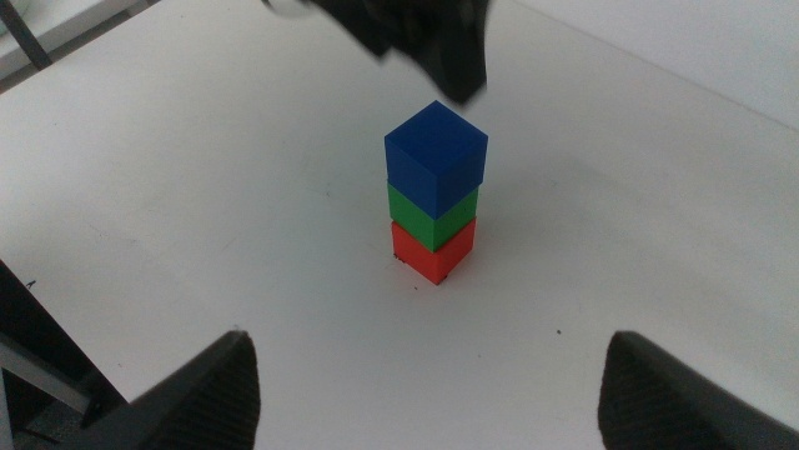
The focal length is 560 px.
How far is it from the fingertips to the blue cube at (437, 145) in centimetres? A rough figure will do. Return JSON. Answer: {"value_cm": 26}
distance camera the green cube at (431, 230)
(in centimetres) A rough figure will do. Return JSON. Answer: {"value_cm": 41}
